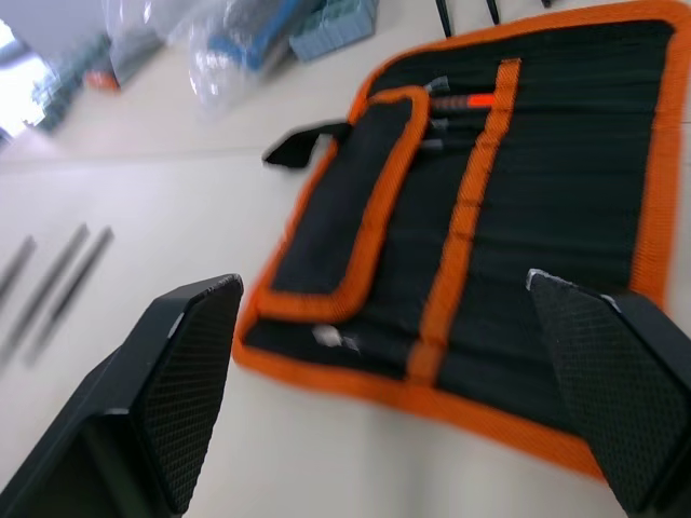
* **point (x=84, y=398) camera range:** 5.7 cm
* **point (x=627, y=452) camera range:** 6.8 cm
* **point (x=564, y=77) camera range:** 21.2 cm
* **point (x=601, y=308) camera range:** 7.3 cm
